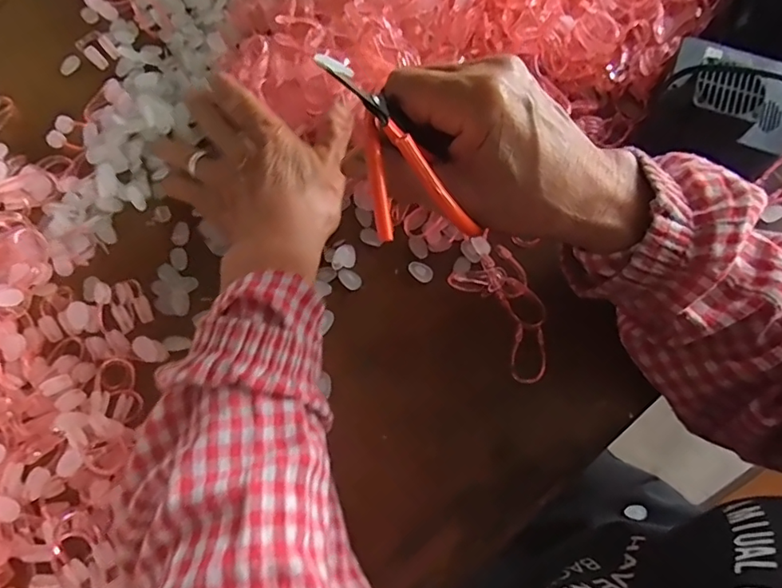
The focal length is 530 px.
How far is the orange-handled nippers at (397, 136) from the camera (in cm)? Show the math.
Edge pixels: (328, 56), (463, 234)
Actual span ~ 9.3 cm
Apparent span = sqrt((463 - 328)**2 + (234 - 56)**2) = 223 px
Distance from the camera = focal length * actual span / apparent span = 530 * 9.3 / 223 = 22.1 cm
